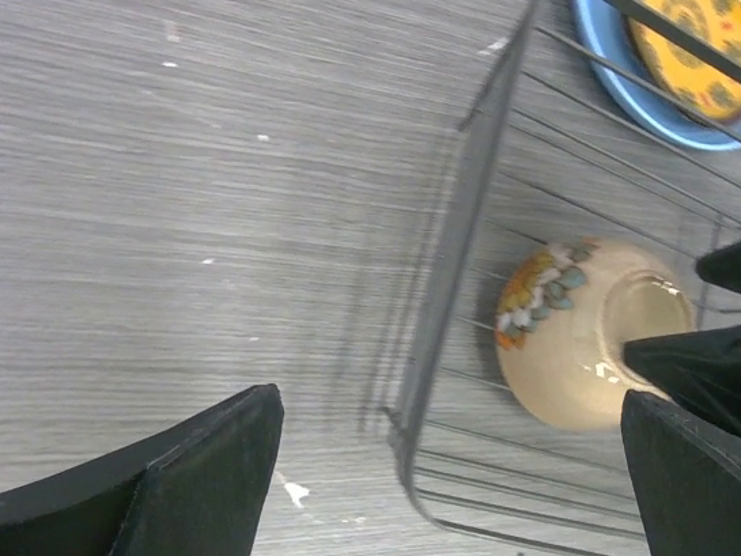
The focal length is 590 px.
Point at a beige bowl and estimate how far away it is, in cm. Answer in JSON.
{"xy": [593, 298], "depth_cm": 28.8}
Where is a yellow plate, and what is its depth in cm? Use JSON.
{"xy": [733, 27], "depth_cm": 43.7}
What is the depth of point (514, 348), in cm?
31.1
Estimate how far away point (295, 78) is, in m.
0.321
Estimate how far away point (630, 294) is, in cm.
29.4
